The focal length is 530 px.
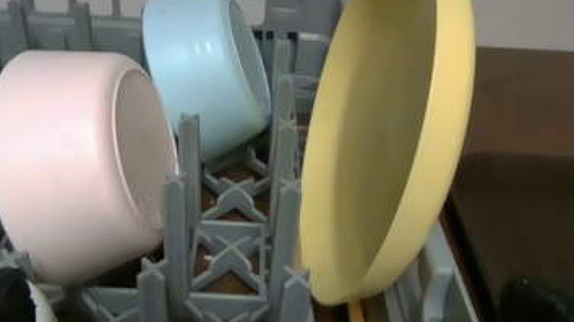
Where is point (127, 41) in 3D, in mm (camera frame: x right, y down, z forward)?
(-146, -109, 465)

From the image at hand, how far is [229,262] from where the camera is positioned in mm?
302

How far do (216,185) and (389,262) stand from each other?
0.18 m

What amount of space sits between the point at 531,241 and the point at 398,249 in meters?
0.21

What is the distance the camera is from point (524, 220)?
1.246 feet

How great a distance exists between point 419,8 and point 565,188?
0.23 meters

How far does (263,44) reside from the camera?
474 millimetres

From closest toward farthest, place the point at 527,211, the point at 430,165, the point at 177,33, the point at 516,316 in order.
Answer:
the point at 516,316, the point at 430,165, the point at 177,33, the point at 527,211

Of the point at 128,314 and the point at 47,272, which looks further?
the point at 128,314

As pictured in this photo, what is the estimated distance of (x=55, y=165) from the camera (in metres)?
0.21

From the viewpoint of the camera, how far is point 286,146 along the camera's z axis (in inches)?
11.18

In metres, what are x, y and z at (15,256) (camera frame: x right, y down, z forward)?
(-0.109, 0.038, 0.209)

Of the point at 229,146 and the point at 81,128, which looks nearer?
the point at 81,128

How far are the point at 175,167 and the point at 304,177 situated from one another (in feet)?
0.29

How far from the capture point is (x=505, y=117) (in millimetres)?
502

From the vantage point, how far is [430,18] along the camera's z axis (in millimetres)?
193

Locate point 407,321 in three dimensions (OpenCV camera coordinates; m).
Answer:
(0.049, 0.065, 0.222)

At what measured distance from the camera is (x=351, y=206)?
0.30 meters

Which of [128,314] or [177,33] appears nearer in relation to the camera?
[128,314]

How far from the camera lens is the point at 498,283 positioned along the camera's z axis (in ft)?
1.09

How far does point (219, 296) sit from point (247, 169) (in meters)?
0.12

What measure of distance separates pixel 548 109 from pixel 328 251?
1.102ft

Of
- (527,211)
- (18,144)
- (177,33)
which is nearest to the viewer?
(18,144)
